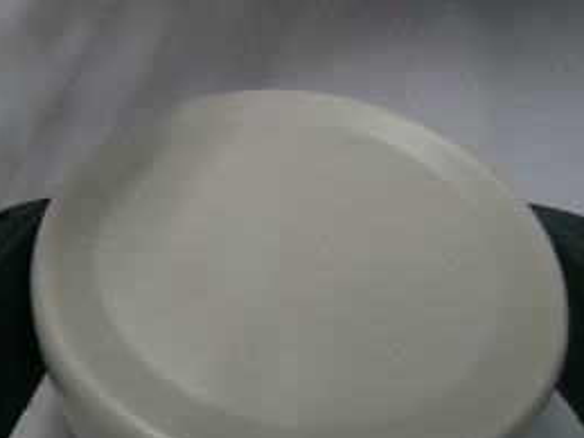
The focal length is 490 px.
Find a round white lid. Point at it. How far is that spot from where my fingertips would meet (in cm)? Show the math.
Where the fingertips would meet: pixel (274, 249), depth ≈ 10.8 cm
Round white lid: pixel (298, 305), depth ≈ 7.4 cm
Forward = object depth - fingertip depth = 7.4 - 10.8 = -3.4 cm
Right of the fingertips ≈ 0.2 cm
Down from the fingertips ≈ 1.0 cm
Total distance = sqrt(forward^2 + right^2 + down^2) = sqrt((-3.4)^2 + 0.2^2 + 1.0^2) = 3.5 cm
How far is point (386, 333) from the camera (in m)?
0.072
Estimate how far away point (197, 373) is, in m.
0.067
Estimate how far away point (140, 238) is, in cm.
7.9
